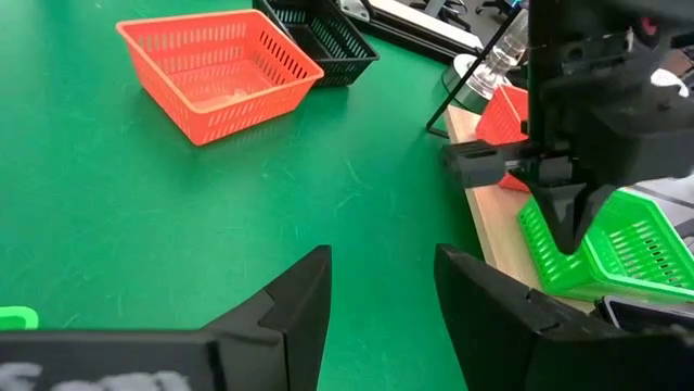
L/R offset from the fingertips to the green basket at (632, 260): Right by 0.281 metres.
L/R offset from the fingertips to the orange basket at (228, 75): Left by 0.141 metres.
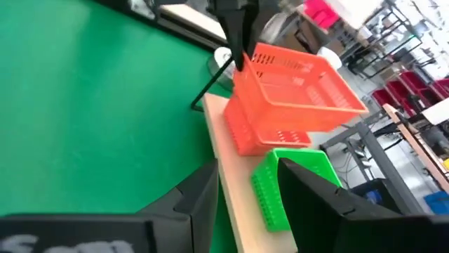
L/R offset from the fingertips to the orange basket at (297, 95): Right by 0.120 metres.
L/R offset from the fingertips to the green basket at (311, 158): Right by 0.136 metres.
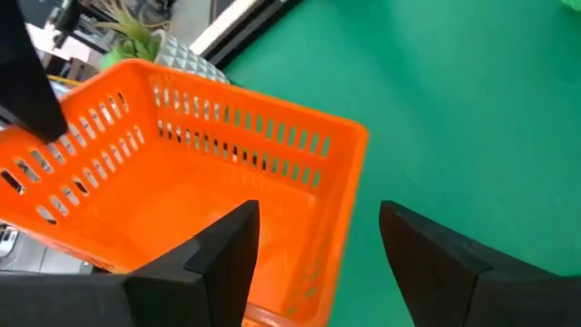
L/R offset from the fingertips to the orange basket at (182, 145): Left by 0.088 metres.
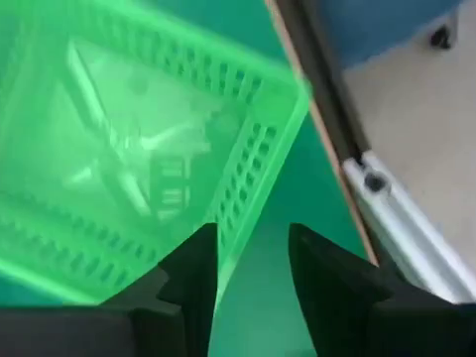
L/R offset from the fingertips to the green basket at (103, 124): Left by 0.080 metres.
